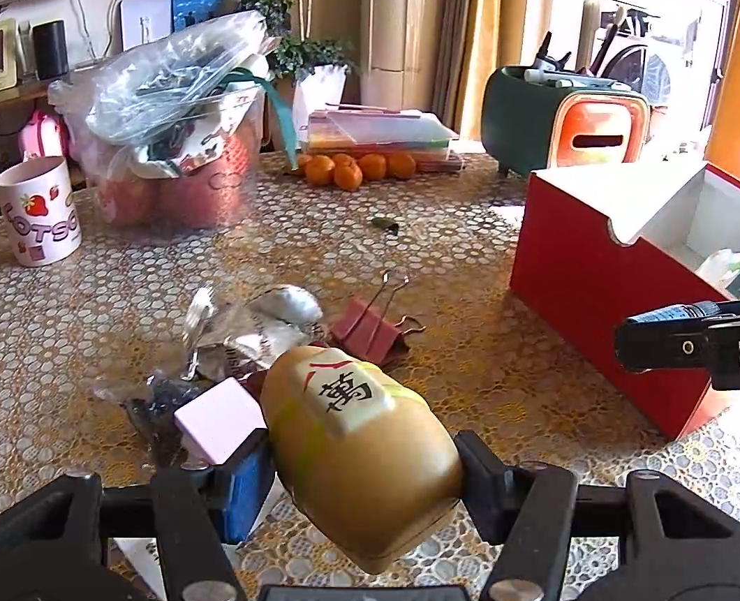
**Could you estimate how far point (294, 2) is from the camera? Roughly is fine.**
1.69 m

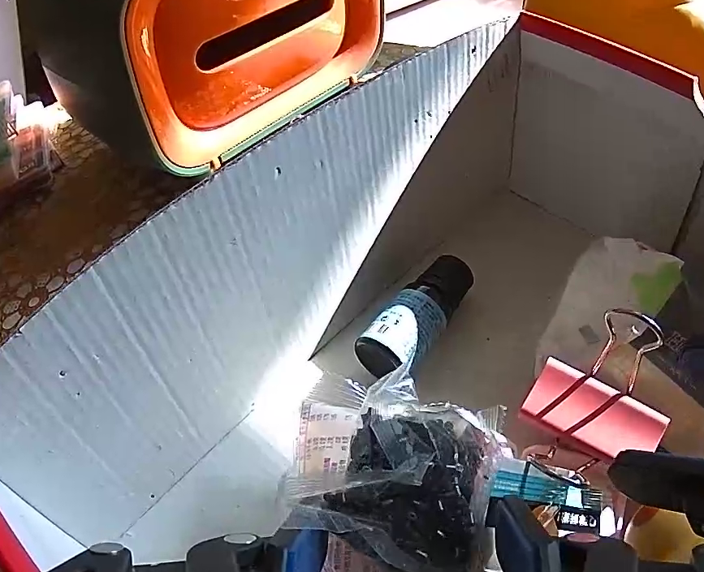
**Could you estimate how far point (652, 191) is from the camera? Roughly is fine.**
0.25 m

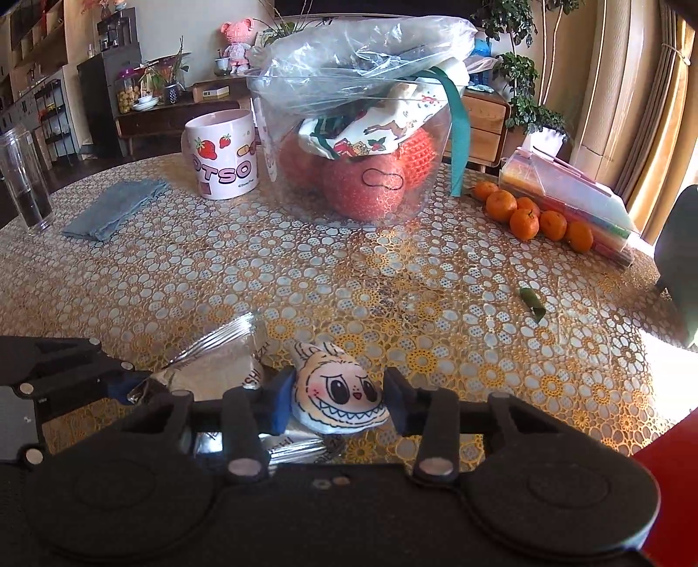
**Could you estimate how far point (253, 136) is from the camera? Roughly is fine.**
0.34 m

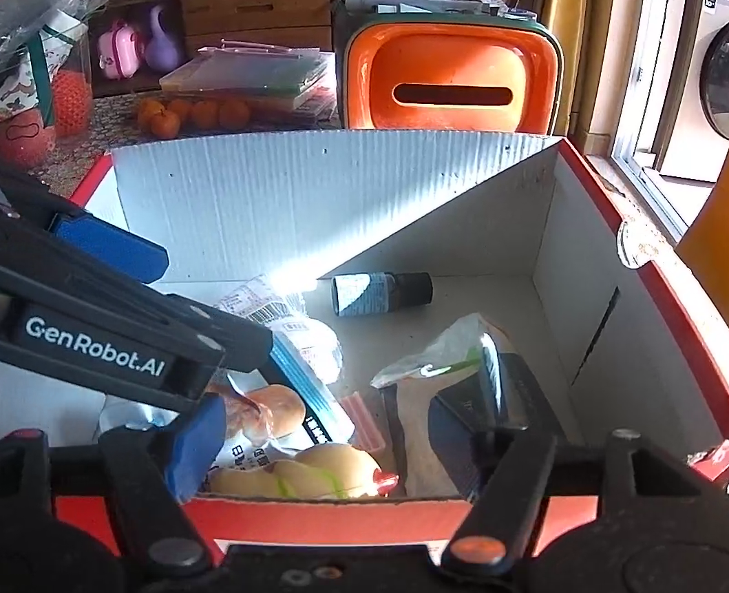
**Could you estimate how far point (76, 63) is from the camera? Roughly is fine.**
0.49 m

